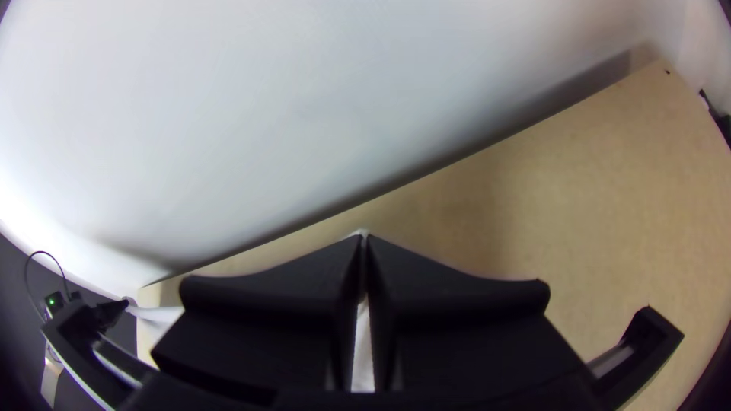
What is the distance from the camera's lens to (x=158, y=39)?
0.106 meters

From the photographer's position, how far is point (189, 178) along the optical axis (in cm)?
20.9

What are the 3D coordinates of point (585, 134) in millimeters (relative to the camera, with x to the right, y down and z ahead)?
(177, -32, 152)

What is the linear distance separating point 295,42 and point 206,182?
0.531 feet

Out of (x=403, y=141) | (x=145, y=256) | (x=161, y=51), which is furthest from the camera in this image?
(x=145, y=256)

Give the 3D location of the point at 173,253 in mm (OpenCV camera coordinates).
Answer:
(-313, 130, 331)

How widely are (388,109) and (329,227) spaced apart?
12.6 cm

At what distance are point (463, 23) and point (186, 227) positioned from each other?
366 millimetres

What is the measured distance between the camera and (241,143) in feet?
0.630

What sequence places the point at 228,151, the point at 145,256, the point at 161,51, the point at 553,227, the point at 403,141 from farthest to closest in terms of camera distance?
1. the point at 145,256
2. the point at 403,141
3. the point at 228,151
4. the point at 553,227
5. the point at 161,51

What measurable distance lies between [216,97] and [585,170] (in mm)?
271

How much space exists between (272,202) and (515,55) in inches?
10.55

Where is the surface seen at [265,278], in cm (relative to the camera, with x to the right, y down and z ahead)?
(-2.1, 2.2, 4.9)

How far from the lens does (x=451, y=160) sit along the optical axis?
25.8 cm

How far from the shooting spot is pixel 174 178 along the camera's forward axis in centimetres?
20.5

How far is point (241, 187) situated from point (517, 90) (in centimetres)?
27.3

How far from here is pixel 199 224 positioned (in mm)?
275

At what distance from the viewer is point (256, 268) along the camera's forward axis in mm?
274

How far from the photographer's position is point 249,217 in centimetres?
28.0

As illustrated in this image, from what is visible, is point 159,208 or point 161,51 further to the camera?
point 159,208

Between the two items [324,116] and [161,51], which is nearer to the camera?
[161,51]

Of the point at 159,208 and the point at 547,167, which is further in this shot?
the point at 159,208

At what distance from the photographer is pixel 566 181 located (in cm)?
15.0
